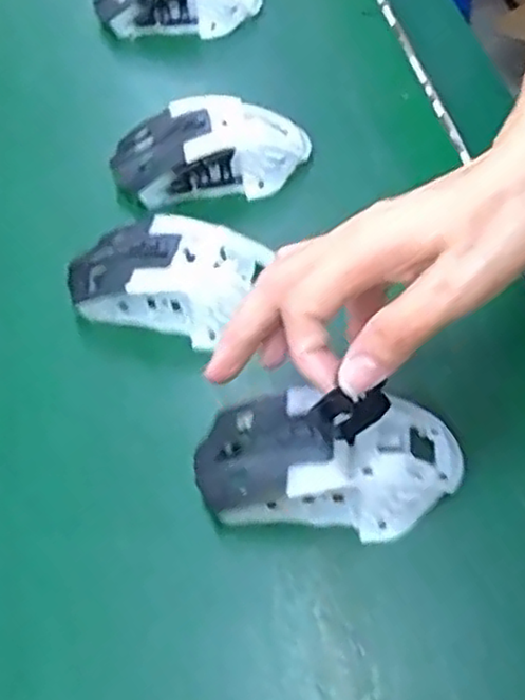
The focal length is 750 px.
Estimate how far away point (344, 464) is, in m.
0.308
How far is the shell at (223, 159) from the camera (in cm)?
44.9
